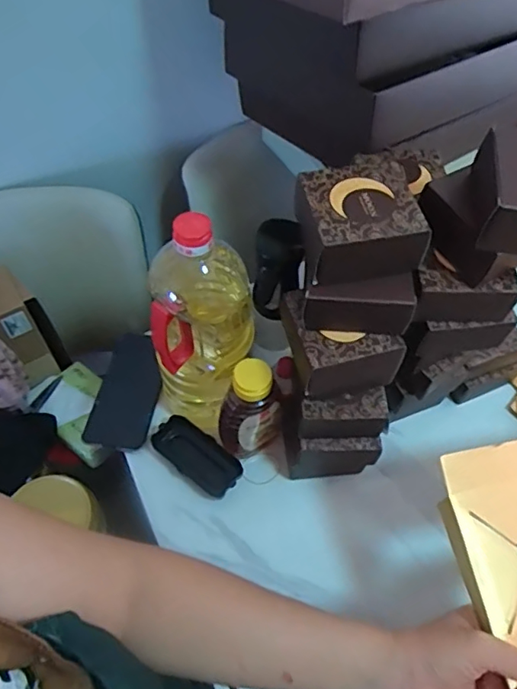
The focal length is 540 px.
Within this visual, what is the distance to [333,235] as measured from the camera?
41.5 centimetres

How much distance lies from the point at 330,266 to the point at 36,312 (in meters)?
0.472

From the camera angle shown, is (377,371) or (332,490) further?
(332,490)

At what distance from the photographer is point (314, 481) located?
2.079 ft

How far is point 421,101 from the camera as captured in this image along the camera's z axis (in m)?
0.541

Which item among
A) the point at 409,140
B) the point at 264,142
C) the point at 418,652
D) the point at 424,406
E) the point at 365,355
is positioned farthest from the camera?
the point at 264,142

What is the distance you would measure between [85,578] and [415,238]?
0.344 metres

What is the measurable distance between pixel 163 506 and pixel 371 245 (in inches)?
14.76

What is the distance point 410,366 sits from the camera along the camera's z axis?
54.1cm

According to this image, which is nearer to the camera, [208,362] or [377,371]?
[377,371]

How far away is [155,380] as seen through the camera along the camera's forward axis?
2.185ft

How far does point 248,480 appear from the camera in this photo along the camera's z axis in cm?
63.4

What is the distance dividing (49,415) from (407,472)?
0.484m

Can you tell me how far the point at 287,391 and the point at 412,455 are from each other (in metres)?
0.167

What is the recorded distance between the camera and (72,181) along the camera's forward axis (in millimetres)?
804

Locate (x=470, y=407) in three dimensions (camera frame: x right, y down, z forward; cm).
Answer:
(26.9, 8.0, 69.0)

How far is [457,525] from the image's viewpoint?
0.427 meters

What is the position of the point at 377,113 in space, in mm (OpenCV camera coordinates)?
(114, -221, 521)

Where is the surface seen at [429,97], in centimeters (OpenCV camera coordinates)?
(17.1, -24.6, 54.3)

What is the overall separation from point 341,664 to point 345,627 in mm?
25

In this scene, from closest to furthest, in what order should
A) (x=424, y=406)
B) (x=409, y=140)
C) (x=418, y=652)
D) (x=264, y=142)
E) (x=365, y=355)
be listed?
(x=418, y=652)
(x=365, y=355)
(x=409, y=140)
(x=424, y=406)
(x=264, y=142)

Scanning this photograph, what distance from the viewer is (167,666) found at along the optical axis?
395 millimetres

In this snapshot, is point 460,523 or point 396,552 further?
point 396,552
